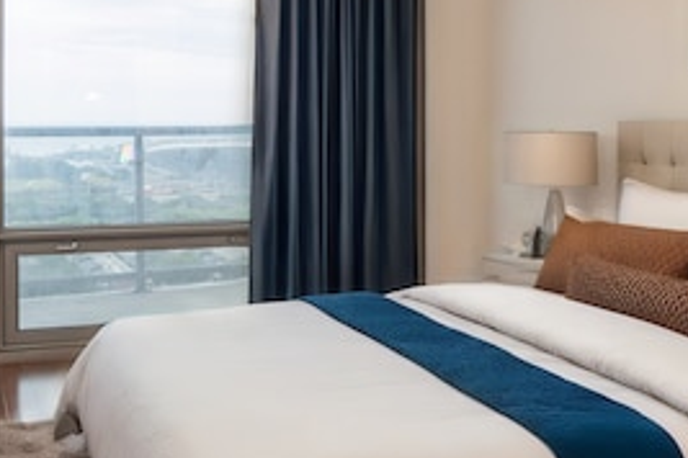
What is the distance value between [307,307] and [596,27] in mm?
1966

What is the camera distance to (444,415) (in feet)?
7.21

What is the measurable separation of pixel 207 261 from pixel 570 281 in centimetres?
252

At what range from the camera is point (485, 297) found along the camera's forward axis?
3.22m

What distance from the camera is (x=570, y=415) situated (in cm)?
216

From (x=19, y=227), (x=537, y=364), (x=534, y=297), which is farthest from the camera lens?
(x=19, y=227)

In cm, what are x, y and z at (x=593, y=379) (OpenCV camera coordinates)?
(65, 39, 251)

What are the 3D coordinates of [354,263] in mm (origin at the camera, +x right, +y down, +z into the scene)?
(58, 177, 5182)

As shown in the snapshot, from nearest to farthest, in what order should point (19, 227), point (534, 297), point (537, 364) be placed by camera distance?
1. point (537, 364)
2. point (534, 297)
3. point (19, 227)

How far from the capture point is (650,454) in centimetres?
204

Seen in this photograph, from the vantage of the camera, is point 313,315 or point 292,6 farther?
point 292,6

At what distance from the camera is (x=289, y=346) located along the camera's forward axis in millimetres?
2843

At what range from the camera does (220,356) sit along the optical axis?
2734 mm

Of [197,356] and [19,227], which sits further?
[19,227]

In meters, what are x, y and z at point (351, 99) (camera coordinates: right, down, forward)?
(0.04, -0.71, 5.05)

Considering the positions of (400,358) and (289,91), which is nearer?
(400,358)

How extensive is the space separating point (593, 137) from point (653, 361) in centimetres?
192

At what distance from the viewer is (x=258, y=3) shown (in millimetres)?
4878

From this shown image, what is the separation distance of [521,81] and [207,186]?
5.83 ft

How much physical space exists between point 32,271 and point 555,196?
2656mm

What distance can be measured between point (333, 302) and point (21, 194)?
216 cm

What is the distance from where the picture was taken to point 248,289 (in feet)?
16.8

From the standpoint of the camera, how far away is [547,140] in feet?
13.5
